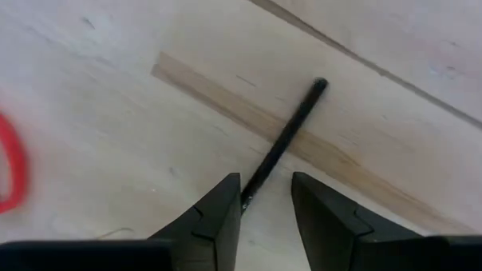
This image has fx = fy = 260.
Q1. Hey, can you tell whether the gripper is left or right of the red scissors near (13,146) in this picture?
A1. right

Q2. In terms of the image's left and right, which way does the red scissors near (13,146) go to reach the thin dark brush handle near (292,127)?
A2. right

